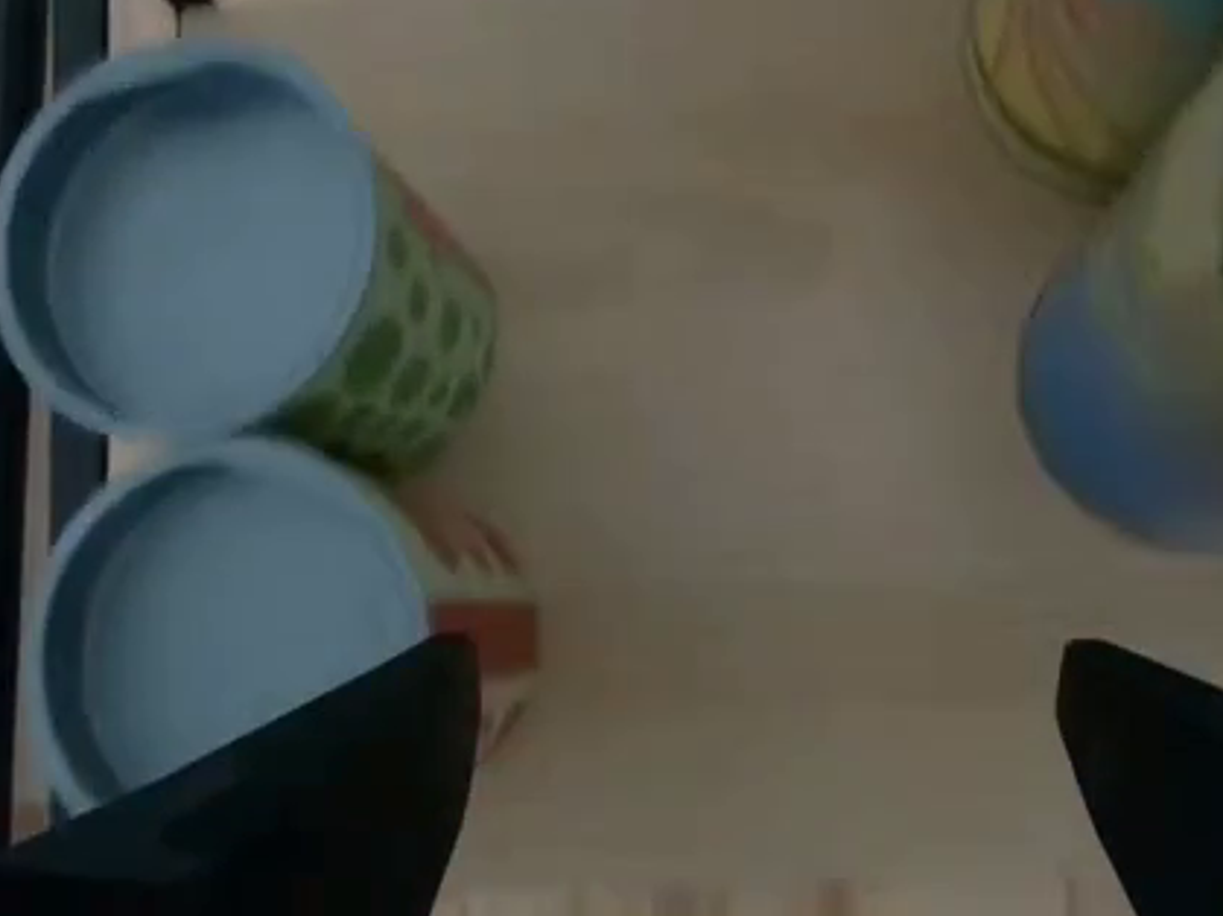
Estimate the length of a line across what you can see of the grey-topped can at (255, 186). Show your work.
Physical size ≈ 6.2 cm
Edges: (219, 434), (275, 53)
Apparent size = √((275 - 219)² + (434 - 53)²) = 385 px
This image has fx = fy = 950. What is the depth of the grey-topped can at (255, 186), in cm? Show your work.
Distance from the camera = focal length · physical size / apparent size = 950 · 6.2 / 385 = 15.3 cm
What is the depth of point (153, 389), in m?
0.15
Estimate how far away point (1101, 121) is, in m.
0.16
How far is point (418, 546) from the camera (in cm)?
14.1
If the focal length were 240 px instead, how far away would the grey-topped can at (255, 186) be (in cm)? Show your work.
Distance from the camera = focal length · physical size / apparent size = 240 · 6.2 / 385 = 3.9 cm
